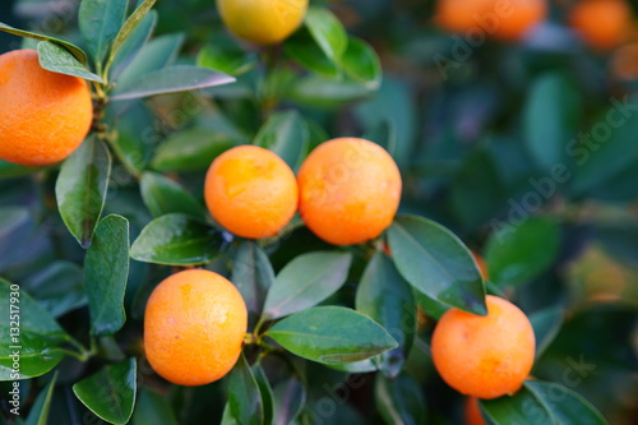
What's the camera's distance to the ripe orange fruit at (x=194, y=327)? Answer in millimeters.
302 millimeters.
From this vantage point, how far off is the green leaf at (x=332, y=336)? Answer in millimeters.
I'd estimate 317 millimeters.
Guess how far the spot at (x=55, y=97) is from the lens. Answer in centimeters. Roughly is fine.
Its depth is about 31 centimeters.
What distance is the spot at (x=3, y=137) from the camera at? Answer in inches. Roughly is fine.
About 12 inches.
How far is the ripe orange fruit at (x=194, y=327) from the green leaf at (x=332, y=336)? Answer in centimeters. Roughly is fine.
About 5 centimeters.
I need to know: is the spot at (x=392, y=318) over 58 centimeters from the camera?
no
